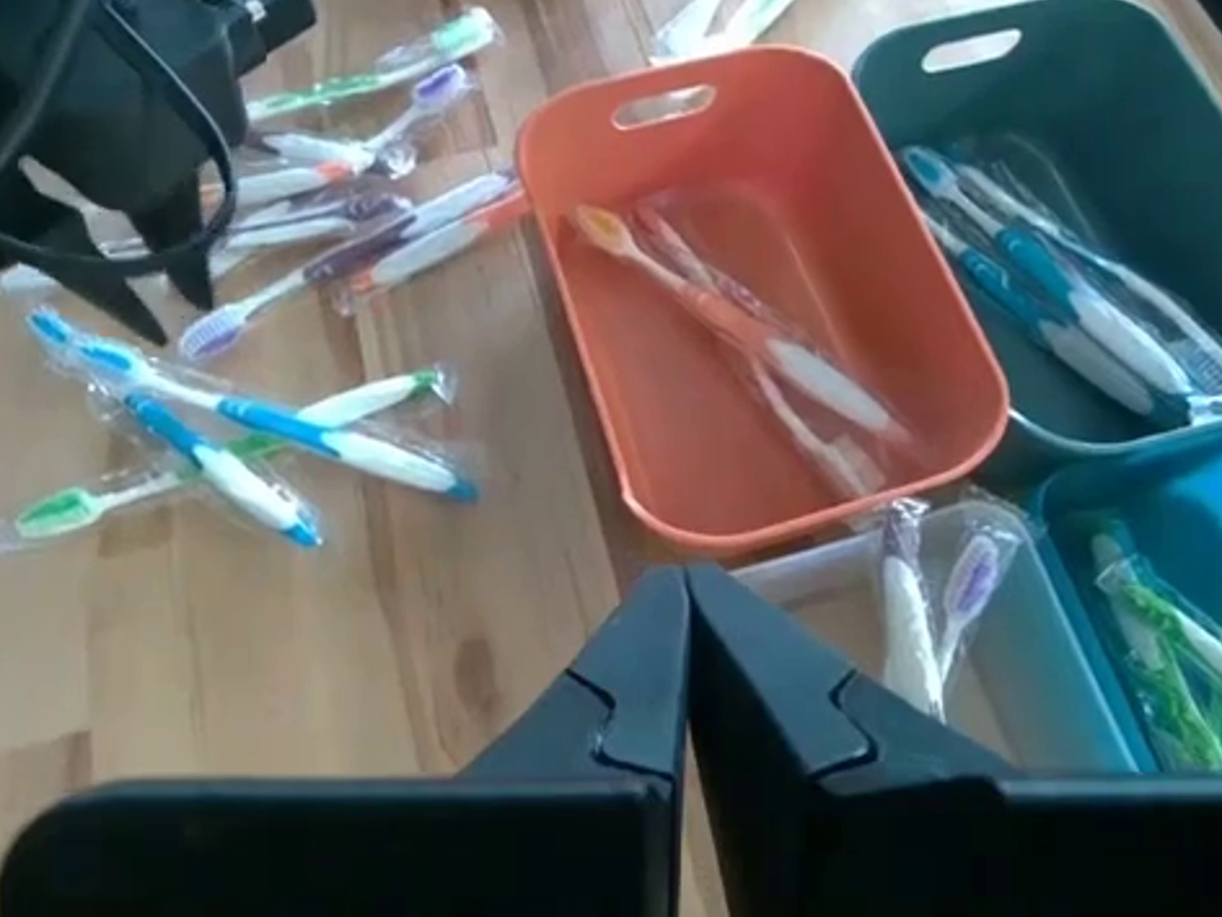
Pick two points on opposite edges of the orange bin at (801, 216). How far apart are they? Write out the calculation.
Actual size ≈ 15.4 cm
Edge pixels: (579, 347), (928, 234)
Size in the image = √((928 - 579)² + (347 - 234)²) = 367 px
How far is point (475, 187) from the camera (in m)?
0.416
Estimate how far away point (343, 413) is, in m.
0.380
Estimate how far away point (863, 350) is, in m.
0.377
